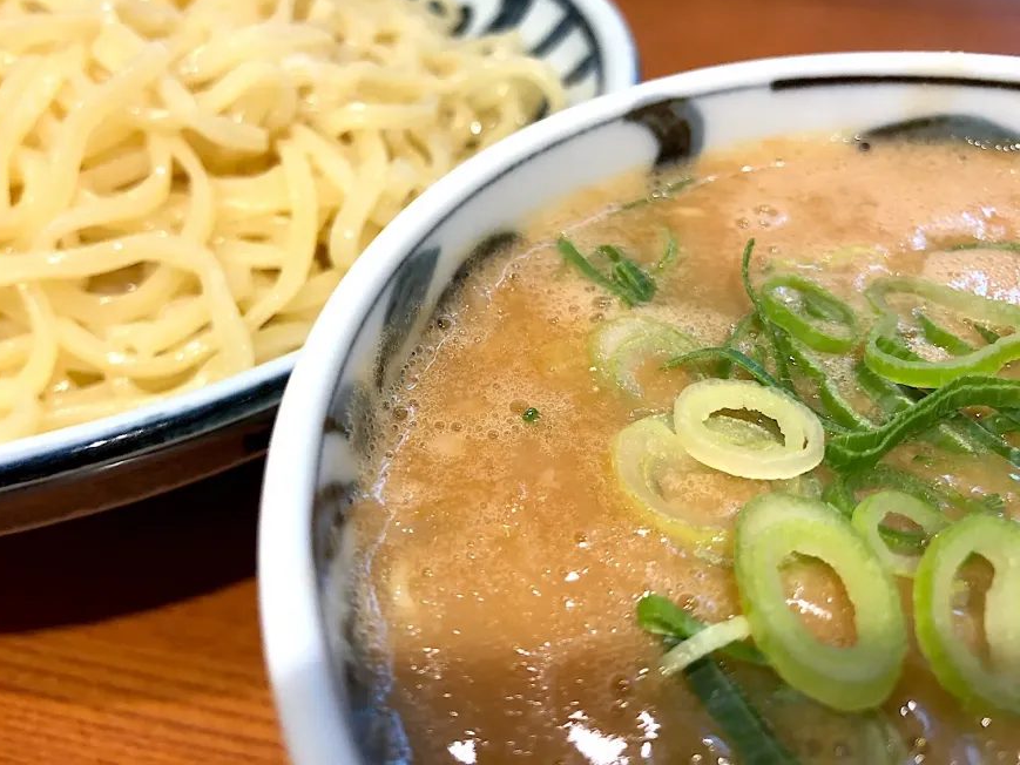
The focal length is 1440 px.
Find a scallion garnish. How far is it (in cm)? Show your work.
Location: (787, 631)
Edges: (758, 495), (876, 704)
Size in the image = √((876 - 758)² + (704 - 495)²) = 240 px
Real size ≈ 2.1 cm
Depth = focal length · real size / size in the image = 1440 · 2.1 / 240 = 12.6 cm
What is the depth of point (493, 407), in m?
0.149
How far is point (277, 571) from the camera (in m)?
0.118
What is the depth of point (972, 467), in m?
0.144
